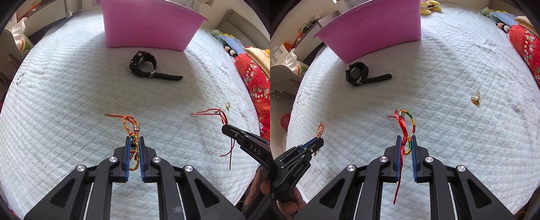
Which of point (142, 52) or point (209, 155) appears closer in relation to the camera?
point (209, 155)

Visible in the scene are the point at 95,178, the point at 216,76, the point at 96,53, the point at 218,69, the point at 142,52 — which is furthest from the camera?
the point at 218,69

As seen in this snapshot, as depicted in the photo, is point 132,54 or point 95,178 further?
point 132,54

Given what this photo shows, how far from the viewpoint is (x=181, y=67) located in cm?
28.4

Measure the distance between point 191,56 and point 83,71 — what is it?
38.8 centimetres

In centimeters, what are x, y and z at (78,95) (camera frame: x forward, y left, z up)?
(20.3, 12.4, 3.3)

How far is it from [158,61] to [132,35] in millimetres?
113

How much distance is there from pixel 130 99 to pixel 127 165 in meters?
0.154

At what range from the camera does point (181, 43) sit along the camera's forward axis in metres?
0.299

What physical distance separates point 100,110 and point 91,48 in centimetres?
23.8

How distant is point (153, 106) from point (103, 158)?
13.7 cm

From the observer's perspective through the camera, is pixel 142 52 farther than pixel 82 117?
Yes

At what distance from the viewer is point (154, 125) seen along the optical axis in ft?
0.633

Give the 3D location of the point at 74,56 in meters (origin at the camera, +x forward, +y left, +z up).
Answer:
(0.258, 0.191, 0.171)

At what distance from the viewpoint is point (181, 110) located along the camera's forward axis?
21.4cm

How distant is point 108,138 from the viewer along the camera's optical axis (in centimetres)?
17.3

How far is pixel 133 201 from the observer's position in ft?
0.418

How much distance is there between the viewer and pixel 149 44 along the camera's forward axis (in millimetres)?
296

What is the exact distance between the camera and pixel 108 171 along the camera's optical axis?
6.1 centimetres

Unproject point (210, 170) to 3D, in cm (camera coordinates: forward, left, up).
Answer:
(15.8, -17.2, -13.4)

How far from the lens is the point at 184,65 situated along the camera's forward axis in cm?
29.3

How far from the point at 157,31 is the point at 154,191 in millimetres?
399

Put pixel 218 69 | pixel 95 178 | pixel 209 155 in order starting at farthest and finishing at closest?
pixel 218 69
pixel 209 155
pixel 95 178
